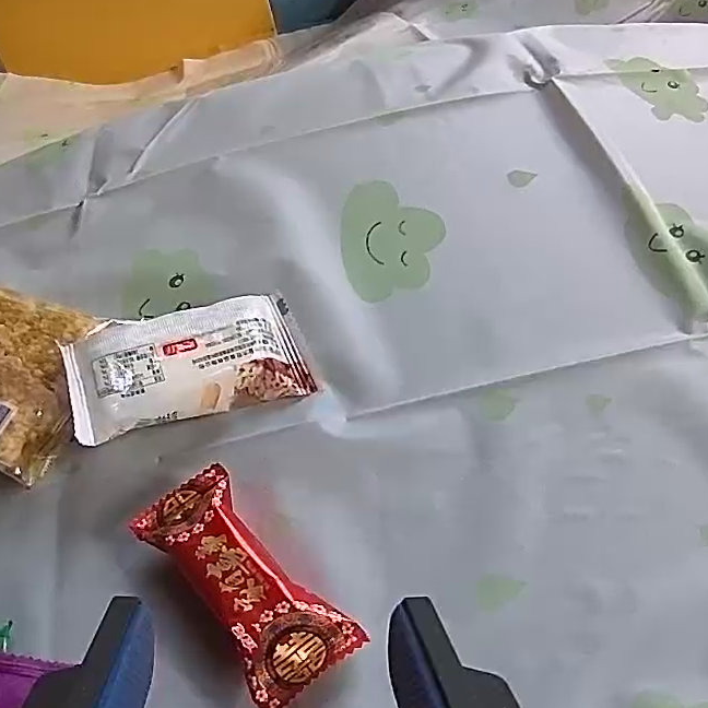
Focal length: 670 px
the white wafer pack longest dimension (cm): 9
farther from camera (the purple packet seen at 8,674 vs the white wafer pack): white wafer pack
direct distance the purple packet seen at 8,674–the white wafer pack seen at 232,354 (cm): 14
